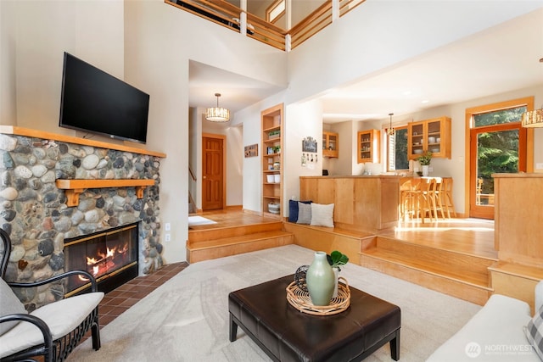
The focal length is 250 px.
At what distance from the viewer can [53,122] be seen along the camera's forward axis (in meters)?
2.61

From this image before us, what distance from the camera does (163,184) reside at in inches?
145

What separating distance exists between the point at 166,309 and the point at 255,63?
4.15 meters

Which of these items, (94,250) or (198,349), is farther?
(94,250)

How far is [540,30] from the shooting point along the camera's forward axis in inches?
114

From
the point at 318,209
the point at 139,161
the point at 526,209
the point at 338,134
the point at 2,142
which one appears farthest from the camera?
the point at 338,134

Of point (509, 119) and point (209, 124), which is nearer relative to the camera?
point (509, 119)

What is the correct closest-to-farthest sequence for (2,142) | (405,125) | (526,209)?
1. (2,142)
2. (526,209)
3. (405,125)

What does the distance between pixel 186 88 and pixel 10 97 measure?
2.01 metres

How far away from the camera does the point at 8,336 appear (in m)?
1.30

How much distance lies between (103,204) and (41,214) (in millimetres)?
657

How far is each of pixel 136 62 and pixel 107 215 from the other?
2.17 m

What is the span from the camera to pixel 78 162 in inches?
90.3

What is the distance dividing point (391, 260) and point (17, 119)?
4449 mm

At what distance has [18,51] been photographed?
244 centimetres

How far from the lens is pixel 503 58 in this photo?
139 inches

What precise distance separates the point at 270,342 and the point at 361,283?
191 centimetres

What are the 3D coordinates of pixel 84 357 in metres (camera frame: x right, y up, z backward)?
(-1.30, -1.22, -1.73)

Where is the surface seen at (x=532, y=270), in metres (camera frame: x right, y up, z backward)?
(2.42, -0.83, -2.31)

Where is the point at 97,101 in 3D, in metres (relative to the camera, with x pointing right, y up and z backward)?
(-1.81, 0.83, -2.59)

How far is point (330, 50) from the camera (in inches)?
161

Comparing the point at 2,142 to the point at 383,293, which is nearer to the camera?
the point at 2,142

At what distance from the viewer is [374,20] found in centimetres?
340
